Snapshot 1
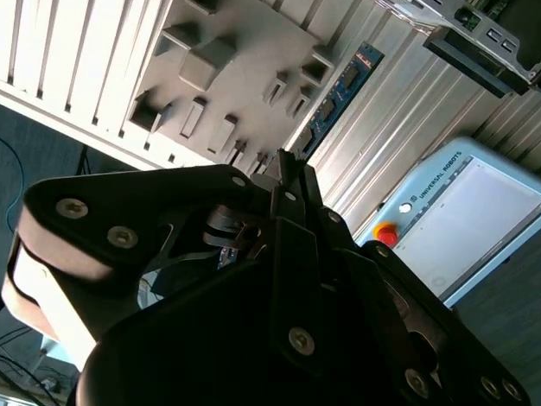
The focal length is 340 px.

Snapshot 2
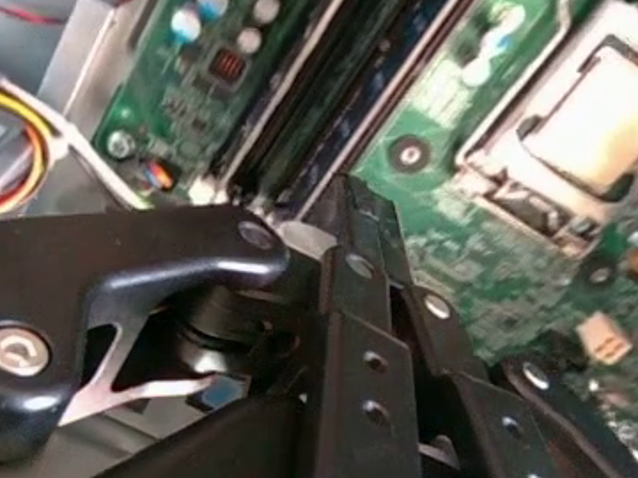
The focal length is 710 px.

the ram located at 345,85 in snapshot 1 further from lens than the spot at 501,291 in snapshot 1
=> No
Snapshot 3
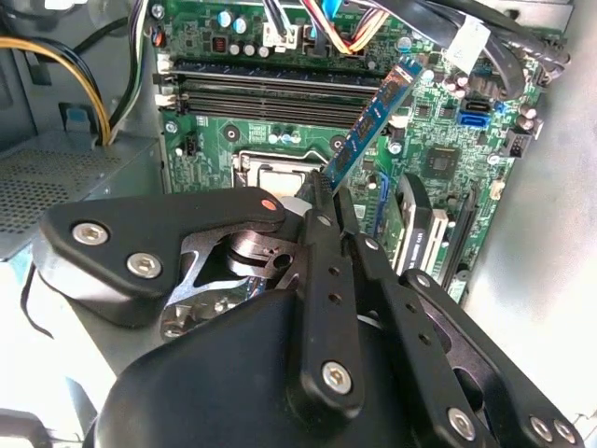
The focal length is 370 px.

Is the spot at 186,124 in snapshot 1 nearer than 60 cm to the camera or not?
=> Yes
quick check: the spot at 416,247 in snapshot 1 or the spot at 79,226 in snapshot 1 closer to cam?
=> The spot at 79,226 in snapshot 1
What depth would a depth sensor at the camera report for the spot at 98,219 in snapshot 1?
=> 7.7 cm
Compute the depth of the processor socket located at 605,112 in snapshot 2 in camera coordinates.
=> 19.7 cm
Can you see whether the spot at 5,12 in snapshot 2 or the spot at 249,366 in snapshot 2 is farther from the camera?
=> The spot at 5,12 in snapshot 2
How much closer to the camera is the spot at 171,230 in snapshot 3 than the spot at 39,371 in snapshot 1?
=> 218.9 cm
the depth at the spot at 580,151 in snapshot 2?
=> 20.2 cm
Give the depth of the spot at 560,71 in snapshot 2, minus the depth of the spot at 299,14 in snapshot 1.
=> -20.7 cm
